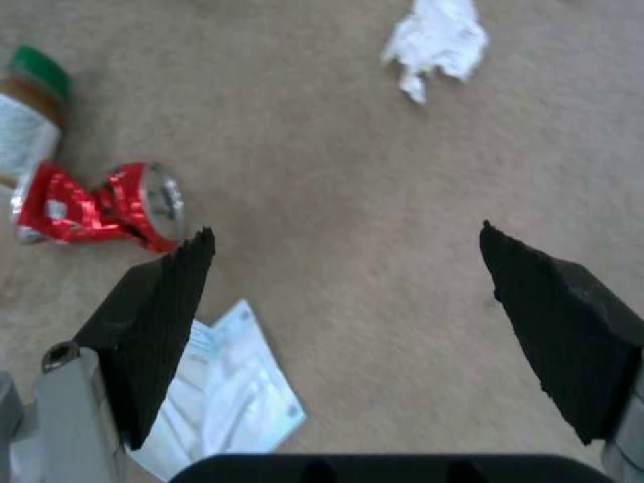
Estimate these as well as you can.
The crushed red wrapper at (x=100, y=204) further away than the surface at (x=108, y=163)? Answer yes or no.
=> no
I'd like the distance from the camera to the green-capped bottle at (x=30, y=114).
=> 0.265 metres
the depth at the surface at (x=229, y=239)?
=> 0.297 metres
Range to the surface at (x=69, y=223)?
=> 0.261 metres
